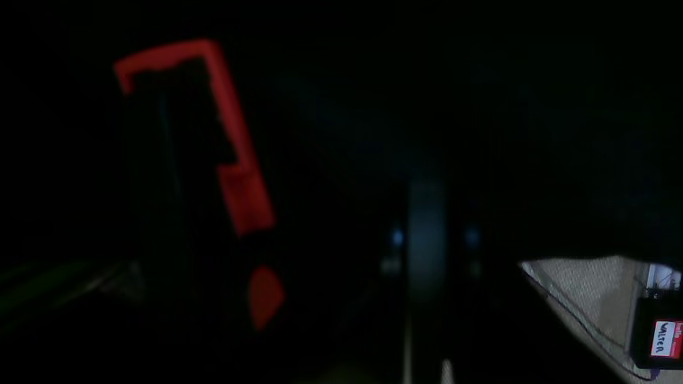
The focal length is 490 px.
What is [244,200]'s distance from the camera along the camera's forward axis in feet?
0.501

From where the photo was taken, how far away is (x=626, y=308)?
2.839 ft

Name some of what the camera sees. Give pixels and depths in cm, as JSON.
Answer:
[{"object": "red clamp", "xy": [235, 172], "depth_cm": 15.0}]

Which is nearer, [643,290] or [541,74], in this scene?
[541,74]

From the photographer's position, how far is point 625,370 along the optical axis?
35.18 inches

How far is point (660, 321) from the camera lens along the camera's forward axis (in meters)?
0.768

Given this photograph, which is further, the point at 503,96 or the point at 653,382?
the point at 653,382

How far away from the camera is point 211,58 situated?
143 mm

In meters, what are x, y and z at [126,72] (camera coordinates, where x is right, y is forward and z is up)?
(-0.058, 0.150, 0.032)

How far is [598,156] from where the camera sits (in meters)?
0.132

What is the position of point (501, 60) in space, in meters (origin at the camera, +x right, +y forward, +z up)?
(0.044, 0.133, 0.036)

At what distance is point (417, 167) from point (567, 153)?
0.144 ft

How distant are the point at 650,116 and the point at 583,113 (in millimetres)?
18

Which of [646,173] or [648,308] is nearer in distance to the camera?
[646,173]

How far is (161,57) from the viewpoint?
0.483ft

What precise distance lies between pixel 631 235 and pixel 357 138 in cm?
8.7

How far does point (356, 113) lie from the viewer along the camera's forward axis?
0.479 feet
